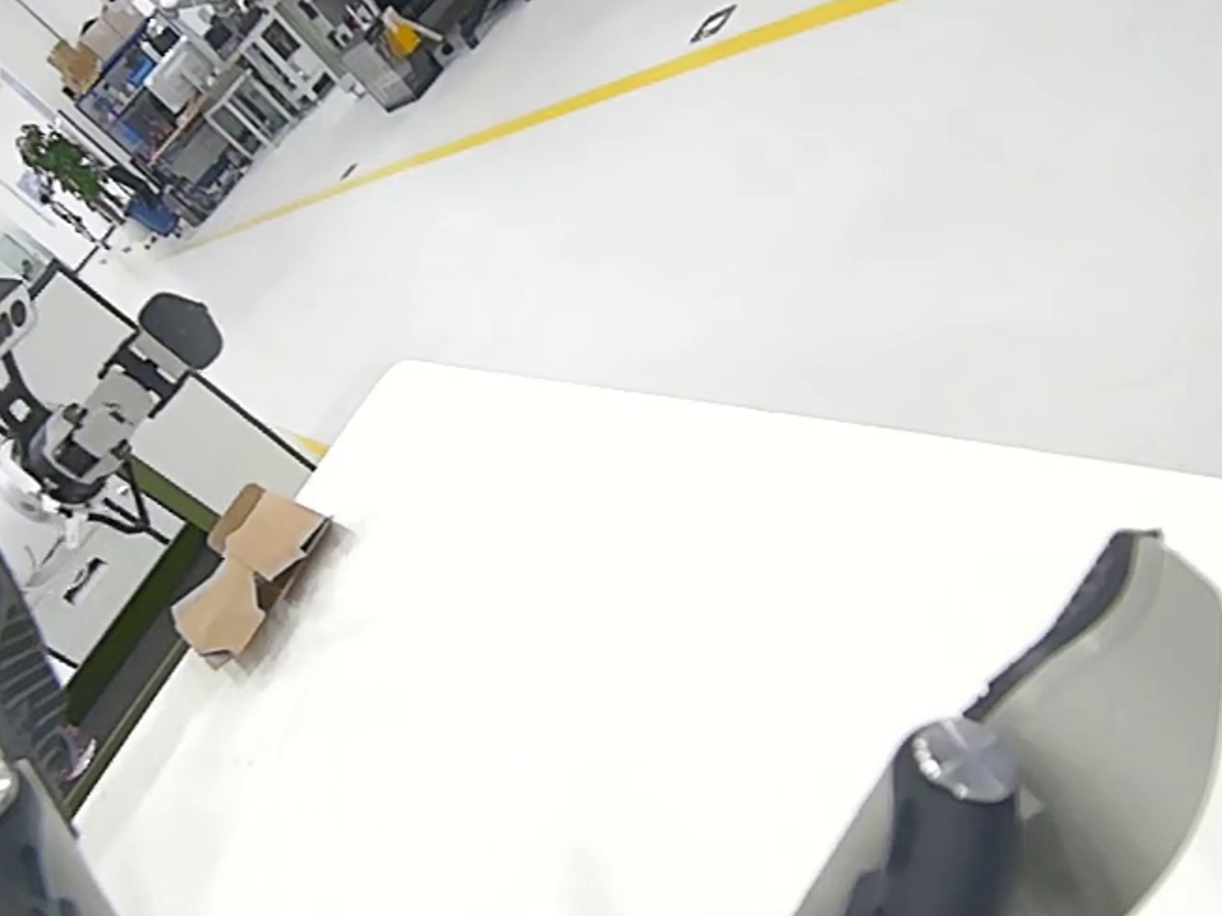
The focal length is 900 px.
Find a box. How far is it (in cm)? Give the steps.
Location: (263, 537)
Edges: (189, 645), (289, 500)
Apparent size = √((289 − 189)² + (645 − 500)²) = 176 px
Real size ≈ 14.3 cm
Distance = focal length × real size / apparent size = 900 × 14.3 / 176 = 73.1 cm
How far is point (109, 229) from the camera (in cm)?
572.6
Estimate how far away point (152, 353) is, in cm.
58.8
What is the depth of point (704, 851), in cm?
35.1
